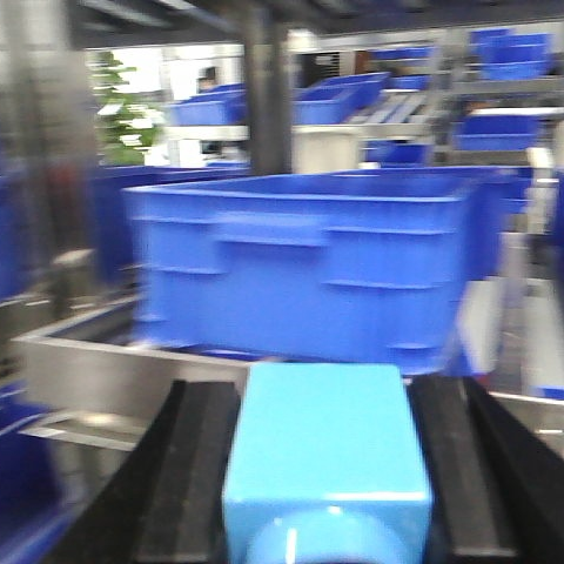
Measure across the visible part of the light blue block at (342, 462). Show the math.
Real size ≈ 2.8 cm
Endpoints: (228, 462), (424, 462)
Apparent size = 424 - 228 = 196 px
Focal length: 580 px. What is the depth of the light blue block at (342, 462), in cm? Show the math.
Distance from the camera = focal length × real size / apparent size = 580 × 2.8 / 196 = 8.3 cm
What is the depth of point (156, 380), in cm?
53.9
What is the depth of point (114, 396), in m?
0.521
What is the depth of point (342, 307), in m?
0.538
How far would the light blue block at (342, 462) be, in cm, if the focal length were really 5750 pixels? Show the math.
Distance from the camera = focal length × real size / apparent size = 5750 × 2.8 / 196 = 82.1 cm
